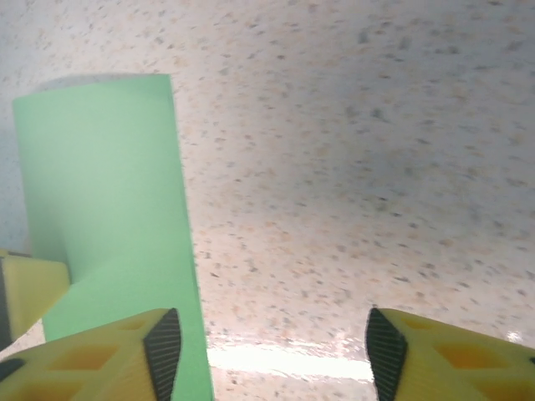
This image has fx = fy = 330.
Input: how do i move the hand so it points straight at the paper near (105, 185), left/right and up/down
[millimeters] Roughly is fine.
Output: left: 92 and up: 3
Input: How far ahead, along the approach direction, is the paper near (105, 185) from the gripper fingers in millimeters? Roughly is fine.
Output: 96
